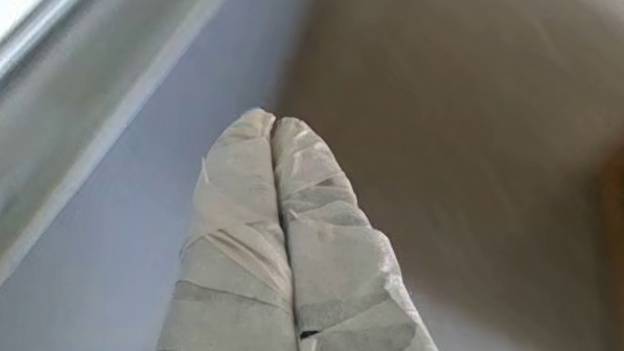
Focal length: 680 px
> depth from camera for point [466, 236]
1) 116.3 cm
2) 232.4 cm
1
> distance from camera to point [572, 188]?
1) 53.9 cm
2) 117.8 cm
2
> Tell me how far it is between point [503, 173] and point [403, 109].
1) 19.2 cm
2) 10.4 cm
1
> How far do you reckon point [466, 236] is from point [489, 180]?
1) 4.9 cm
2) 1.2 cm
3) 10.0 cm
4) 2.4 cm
3
